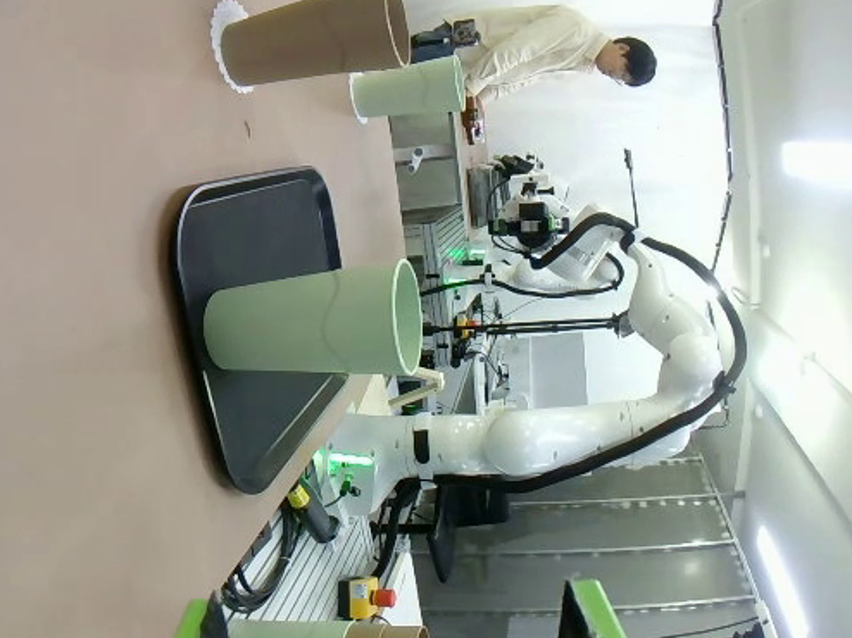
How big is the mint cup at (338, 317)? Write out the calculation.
Real size ≈ 16.9 cm
Edge pixels: (204, 317), (421, 317)
Apparent size = 421 - 204 = 217 px
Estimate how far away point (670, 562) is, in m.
3.81
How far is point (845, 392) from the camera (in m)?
2.35
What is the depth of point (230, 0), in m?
0.52
